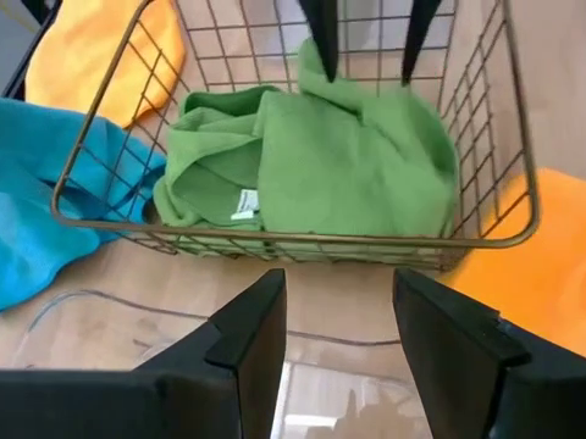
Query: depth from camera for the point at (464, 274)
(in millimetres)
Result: Estimated at 272 mm.
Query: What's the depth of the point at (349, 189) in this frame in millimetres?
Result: Roughly 302 mm.
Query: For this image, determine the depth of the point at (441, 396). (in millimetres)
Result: Around 76 mm.
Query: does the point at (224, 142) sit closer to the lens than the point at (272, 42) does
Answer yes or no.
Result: Yes
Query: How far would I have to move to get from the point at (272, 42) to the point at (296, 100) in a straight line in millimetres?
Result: approx 175 mm
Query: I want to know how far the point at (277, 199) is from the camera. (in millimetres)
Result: About 306 mm from the camera.
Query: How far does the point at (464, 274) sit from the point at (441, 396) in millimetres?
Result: That's roughly 216 mm.
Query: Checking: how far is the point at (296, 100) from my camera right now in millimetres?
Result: 334 mm or so.
